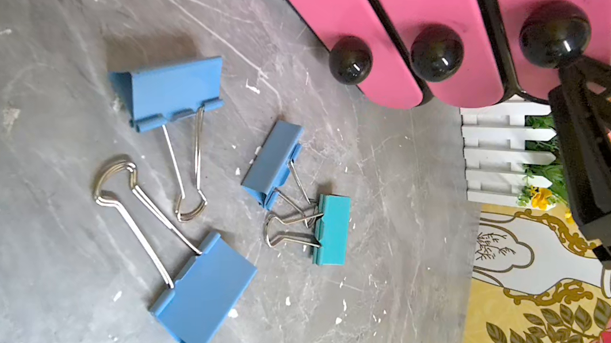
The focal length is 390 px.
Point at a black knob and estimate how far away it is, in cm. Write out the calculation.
Position in the image: (555, 32)
Edge pixels: (537, 8), (570, 61)
Apparent span = √((570 − 537)² + (61 − 8)²) = 62 px
True span ≈ 3.0 cm
Depth = focal length × true span / apparent span = 390 × 3.0 / 62 = 18.9 cm
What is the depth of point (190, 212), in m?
0.211
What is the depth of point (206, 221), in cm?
22.0
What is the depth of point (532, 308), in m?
0.681
